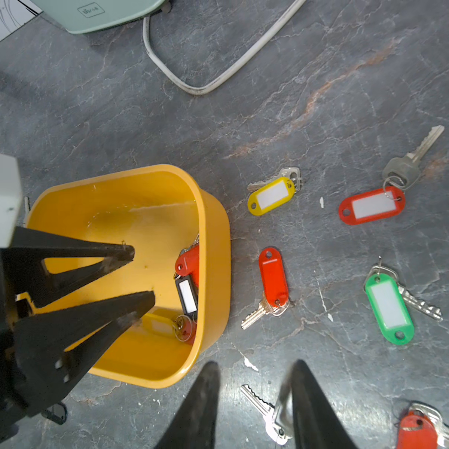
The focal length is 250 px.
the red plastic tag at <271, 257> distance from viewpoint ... 23.0 cm
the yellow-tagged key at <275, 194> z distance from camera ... 23.3 cm
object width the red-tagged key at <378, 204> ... 2.1 cm
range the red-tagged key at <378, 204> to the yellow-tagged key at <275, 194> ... 8.6 cm
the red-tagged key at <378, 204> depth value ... 19.9 cm
